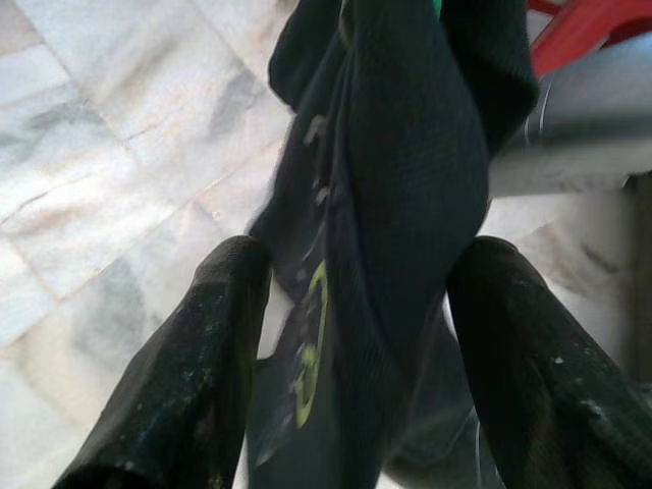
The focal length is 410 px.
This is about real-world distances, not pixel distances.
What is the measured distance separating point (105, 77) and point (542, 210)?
38.91 inches

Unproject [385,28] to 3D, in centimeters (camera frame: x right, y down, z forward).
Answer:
(1.0, -3.7, 6.9)

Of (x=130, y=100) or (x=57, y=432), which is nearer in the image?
(x=57, y=432)

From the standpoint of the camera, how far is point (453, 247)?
0.266 ft

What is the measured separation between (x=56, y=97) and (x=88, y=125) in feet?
0.308

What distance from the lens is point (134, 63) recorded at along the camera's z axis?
0.869m

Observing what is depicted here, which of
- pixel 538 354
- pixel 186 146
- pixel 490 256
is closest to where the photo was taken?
pixel 538 354

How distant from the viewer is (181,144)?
0.837 metres

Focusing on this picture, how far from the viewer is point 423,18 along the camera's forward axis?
6.7 centimetres

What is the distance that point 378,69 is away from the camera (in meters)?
0.073

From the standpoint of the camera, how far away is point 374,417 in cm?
7.7

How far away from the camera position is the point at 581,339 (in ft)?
0.205

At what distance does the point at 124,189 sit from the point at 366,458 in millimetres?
838

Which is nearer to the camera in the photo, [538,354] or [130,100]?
[538,354]

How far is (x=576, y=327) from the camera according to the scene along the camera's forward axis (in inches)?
2.60

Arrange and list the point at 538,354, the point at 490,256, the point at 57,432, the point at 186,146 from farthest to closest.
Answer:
the point at 186,146 > the point at 57,432 > the point at 490,256 > the point at 538,354

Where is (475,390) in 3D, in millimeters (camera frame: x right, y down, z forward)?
(28, 26, 75)

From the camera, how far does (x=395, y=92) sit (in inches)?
2.89

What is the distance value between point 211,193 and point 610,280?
0.876 m

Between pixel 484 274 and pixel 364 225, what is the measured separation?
2.5 cm

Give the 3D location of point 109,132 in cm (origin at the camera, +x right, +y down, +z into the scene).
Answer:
(-43.6, -23.3, 82.4)

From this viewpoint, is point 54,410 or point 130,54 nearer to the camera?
point 54,410

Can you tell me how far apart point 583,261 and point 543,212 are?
0.136m
